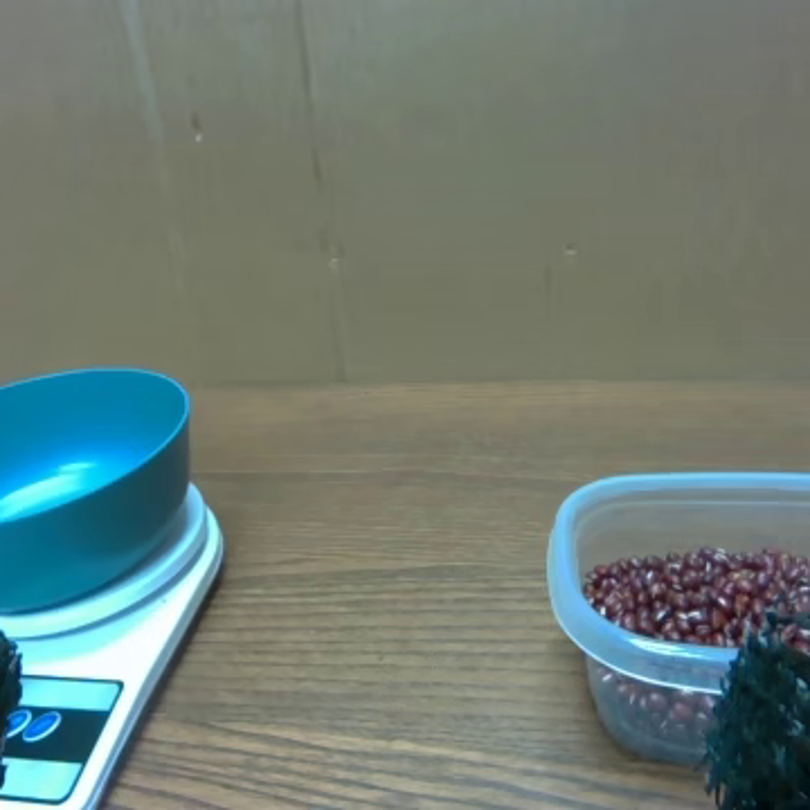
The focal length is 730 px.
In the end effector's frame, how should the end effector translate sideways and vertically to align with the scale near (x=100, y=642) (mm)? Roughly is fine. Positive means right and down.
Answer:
-132, 175
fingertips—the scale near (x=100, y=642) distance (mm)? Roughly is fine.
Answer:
292
